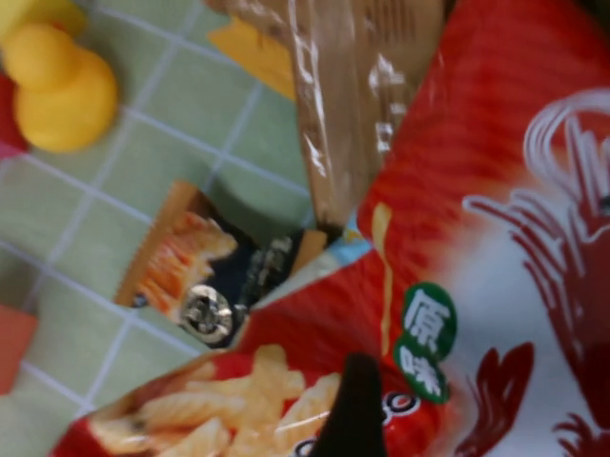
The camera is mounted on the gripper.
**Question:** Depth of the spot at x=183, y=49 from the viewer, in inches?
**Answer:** Looks like 11.1 in.

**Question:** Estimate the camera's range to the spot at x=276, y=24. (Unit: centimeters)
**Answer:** Close to 23.1 cm.

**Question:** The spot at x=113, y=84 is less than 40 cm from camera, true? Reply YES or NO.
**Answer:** YES

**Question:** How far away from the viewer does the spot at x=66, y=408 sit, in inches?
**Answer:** Roughly 9.9 in from the viewpoint.

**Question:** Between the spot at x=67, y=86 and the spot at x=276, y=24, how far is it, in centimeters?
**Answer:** 9.7 cm

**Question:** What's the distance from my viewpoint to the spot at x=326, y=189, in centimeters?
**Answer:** It's 22.5 cm away.

